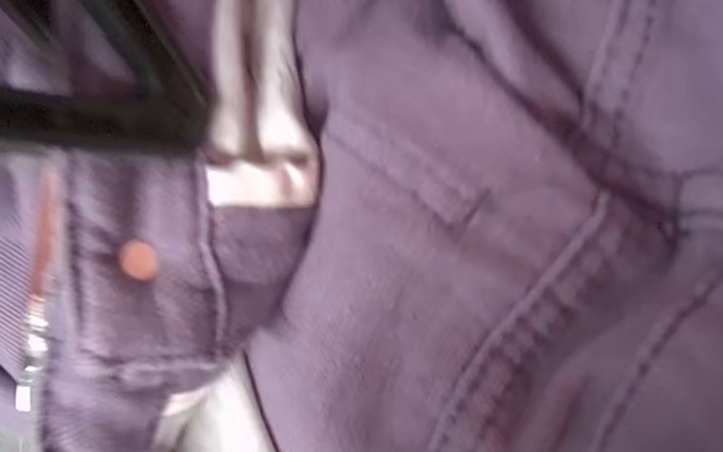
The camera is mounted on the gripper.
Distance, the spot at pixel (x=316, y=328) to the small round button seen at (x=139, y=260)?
roughly 4.4 centimeters
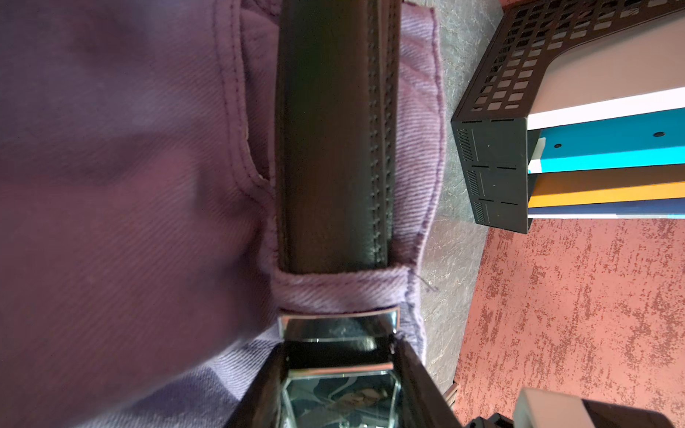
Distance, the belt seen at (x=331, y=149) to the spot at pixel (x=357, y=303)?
roughly 4.7 centimeters
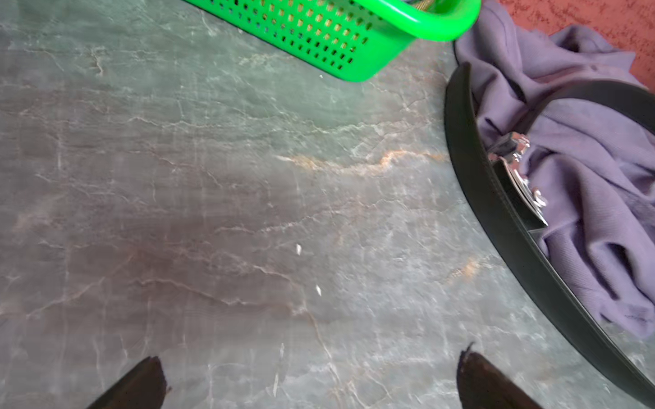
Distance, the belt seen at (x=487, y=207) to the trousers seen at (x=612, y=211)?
roughly 10.2 centimeters
